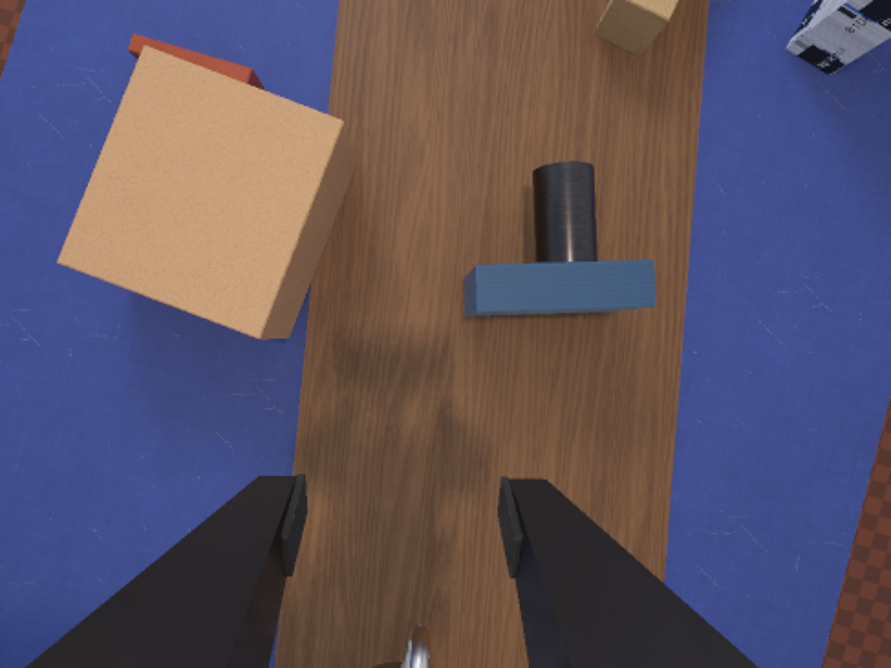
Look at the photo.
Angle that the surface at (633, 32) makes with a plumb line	0°
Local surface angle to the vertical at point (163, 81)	90°
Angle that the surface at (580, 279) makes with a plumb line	90°
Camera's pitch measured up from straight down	3°
